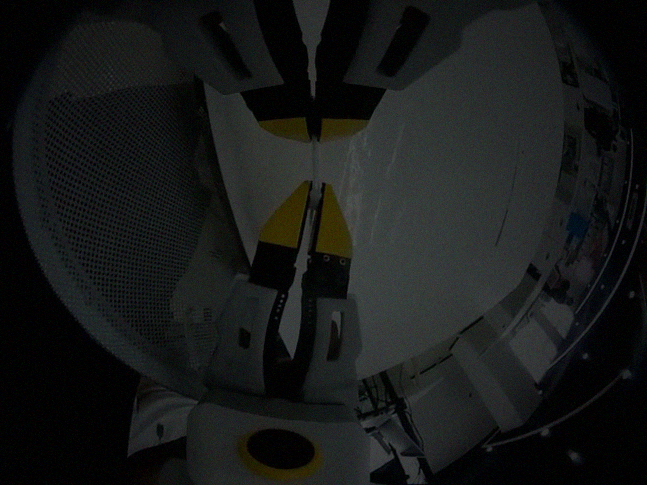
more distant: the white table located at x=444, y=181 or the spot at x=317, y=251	The white table located at x=444, y=181.
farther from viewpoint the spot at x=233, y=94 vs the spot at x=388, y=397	The spot at x=388, y=397.
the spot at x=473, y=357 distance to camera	276.0 centimeters.
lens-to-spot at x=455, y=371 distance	339.8 centimeters.
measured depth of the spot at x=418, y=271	37.5 centimeters.
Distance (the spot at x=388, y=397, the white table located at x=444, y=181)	84.0 centimeters.
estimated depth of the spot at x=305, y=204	14.0 centimeters.
